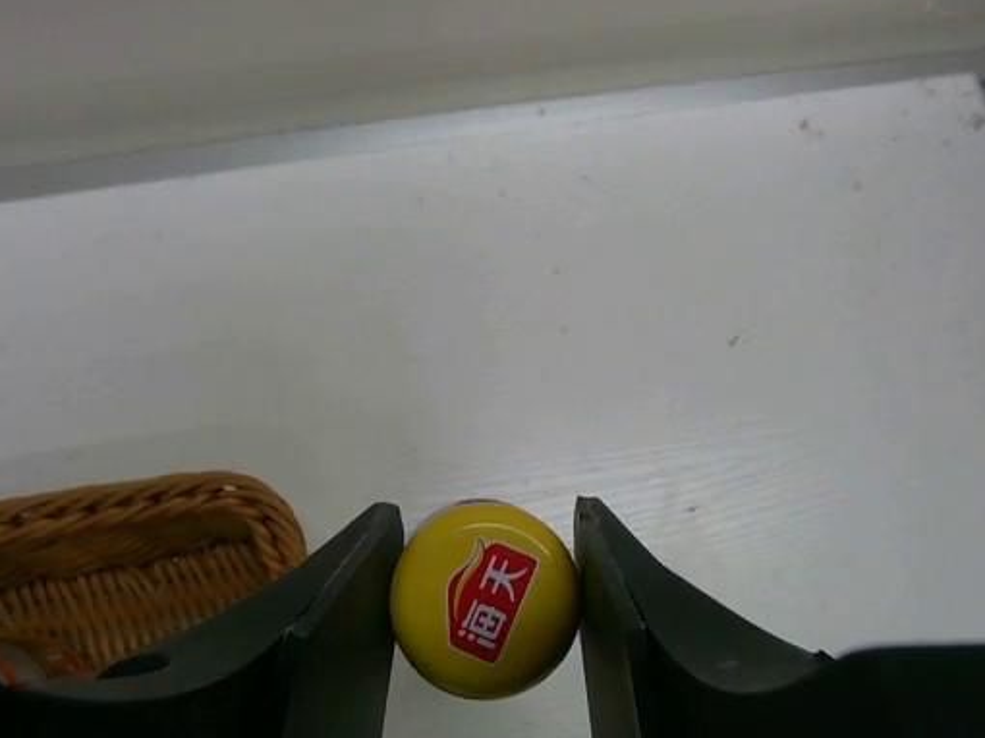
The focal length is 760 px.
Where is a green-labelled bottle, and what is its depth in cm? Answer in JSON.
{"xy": [485, 599], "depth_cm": 12.6}
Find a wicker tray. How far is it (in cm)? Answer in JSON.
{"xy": [76, 530], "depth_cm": 28.9}
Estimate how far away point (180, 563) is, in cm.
33.1
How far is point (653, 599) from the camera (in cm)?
9.2
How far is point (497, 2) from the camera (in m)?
0.370
